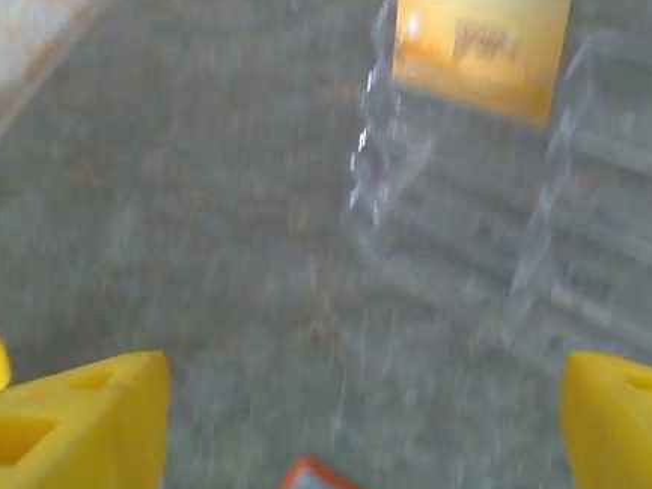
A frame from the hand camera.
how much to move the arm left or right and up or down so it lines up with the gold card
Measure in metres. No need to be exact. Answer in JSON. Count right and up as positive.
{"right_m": 0.05, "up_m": 0.01}
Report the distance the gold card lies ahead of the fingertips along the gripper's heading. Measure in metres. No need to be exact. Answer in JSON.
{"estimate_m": 0.18}
